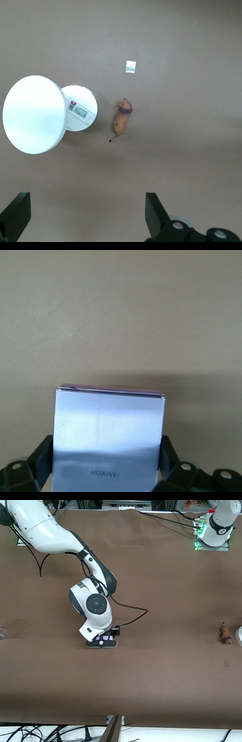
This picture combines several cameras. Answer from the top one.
Query: Lateral offset, tool tip to the white round-based stand at pixel 46,113?
Result: The horizontal offset in the image from the tool tip to the white round-based stand at pixel 46,113 is 6.7 centimetres to the left.
Query: How far is the white round-based stand at pixel 46,113 beyond where the jaws currently end, along the gripper axis?
Result: Ignoring sideways offset, the white round-based stand at pixel 46,113 is ahead of the fingertips along the tool axis by 12.0 centimetres.
Query: What's the sideways correction so the jaws line up with the lion statue at pixel 122,120?
Result: The lateral move that lines the hand up with the lion statue at pixel 122,120 is 6.2 centimetres to the right.
Query: How far forward along the approach axis does the lion statue at pixel 122,120 sit relative to the gripper's fingertips?
Result: Moving straight along its axis, the tool tip reaches the level of the lion statue at pixel 122,120 after 31.8 centimetres.
Query: Tell me whether the hand should shift up or down, as the wrist camera sees it, to point at the white round-based stand at pixel 46,113.
Result: Seen from the hand camera, aiming at the white round-based stand at pixel 46,113 calls for a shift up.
Query: Work out whether, in its camera frame, the gripper shifts up or down to point straight at the lion statue at pixel 122,120.
Result: In the camera picture, the jaws need to travel toward the lion statue at pixel 122,120 by going up.
